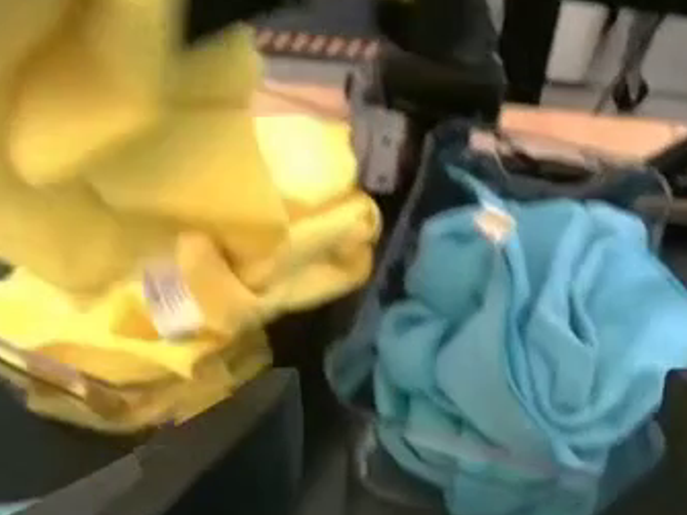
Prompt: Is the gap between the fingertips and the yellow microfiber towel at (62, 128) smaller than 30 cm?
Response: Yes

